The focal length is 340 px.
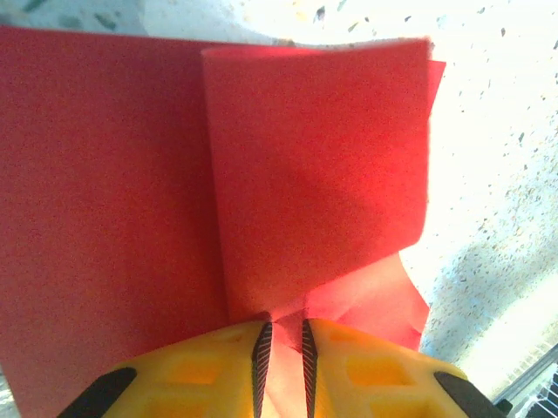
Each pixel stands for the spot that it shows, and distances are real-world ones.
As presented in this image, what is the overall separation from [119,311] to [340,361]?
45mm

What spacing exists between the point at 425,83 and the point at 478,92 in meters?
0.026

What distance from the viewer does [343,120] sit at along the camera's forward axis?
0.252 feet

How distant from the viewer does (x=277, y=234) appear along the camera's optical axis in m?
0.081

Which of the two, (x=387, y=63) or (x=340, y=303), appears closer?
(x=387, y=63)

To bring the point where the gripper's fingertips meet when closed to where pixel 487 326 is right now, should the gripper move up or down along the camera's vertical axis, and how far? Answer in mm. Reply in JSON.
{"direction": "down", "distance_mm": 42}

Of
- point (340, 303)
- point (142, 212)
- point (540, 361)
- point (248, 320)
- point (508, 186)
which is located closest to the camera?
point (142, 212)

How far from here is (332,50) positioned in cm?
6.6

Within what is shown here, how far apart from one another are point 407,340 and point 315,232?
9.4cm

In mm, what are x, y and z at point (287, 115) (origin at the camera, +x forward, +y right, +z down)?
(69, 2, -19)

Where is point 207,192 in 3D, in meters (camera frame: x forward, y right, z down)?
(0.066, -0.014, -0.003)

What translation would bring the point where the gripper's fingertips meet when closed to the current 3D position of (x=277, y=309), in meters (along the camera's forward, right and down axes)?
(0.000, -0.002, -0.006)

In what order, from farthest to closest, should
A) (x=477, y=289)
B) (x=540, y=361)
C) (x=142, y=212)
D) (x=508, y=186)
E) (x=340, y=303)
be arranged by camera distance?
(x=540, y=361)
(x=477, y=289)
(x=508, y=186)
(x=340, y=303)
(x=142, y=212)

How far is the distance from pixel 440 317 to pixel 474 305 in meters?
0.035

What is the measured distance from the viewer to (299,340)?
0.344ft

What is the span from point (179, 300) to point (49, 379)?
0.028 metres

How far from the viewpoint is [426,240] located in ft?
0.395

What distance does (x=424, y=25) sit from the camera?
75 mm

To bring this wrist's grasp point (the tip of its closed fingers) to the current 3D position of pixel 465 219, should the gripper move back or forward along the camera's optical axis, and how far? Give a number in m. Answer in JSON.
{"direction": "forward", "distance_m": 0.037}

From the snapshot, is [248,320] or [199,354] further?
[248,320]

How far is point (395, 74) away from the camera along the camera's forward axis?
0.077 meters

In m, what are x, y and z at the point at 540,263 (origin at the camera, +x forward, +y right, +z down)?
(0.219, 0.171, 0.036)

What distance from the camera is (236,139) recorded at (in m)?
0.065

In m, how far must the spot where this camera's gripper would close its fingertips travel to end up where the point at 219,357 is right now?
0.029

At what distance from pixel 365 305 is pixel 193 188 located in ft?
0.265

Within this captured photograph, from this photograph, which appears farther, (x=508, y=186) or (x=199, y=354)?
(x=508, y=186)

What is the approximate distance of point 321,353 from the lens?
2.67 inches
